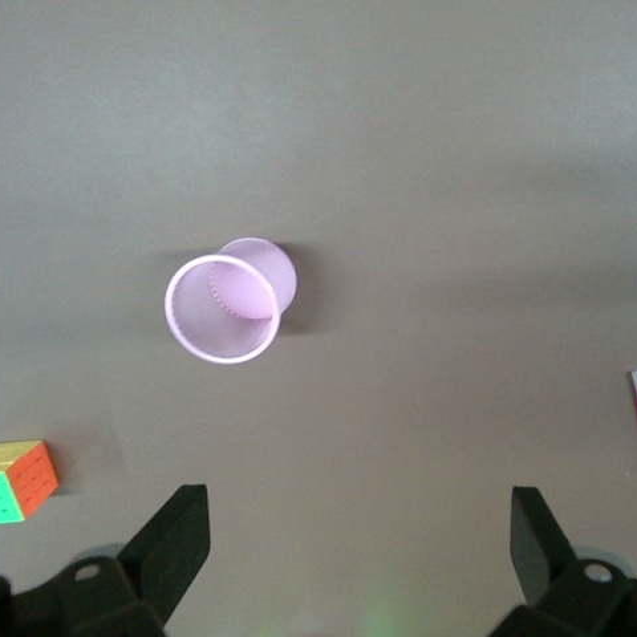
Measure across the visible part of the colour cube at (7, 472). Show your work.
Physical span ≈ 8.4 cm
Edge pixels: (5, 442), (12, 523)
Span in pixels = √((12 − 5)² + (523 − 442)²) = 81 px
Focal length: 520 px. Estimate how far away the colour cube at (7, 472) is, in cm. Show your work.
Distance = focal length × physical span / span in pixels = 520 × 8.4 / 81 = 53.9 cm
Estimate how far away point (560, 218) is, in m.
0.476
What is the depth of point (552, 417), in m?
0.545
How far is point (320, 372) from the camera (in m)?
0.527
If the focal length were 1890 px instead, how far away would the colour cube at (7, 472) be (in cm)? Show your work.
Distance = focal length × physical span / span in pixels = 1890 × 8.4 / 81 = 196.0 cm
